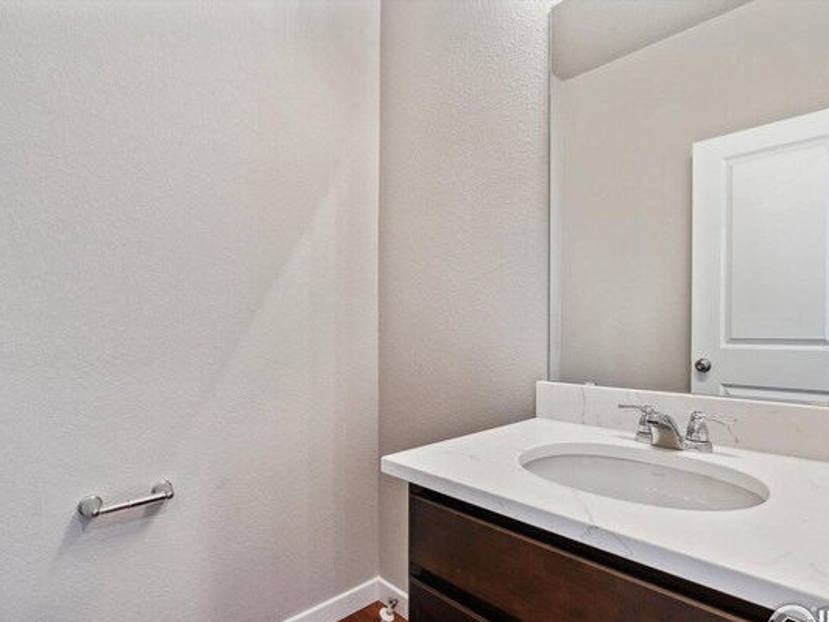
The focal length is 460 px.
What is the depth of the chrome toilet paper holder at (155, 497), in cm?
116.0
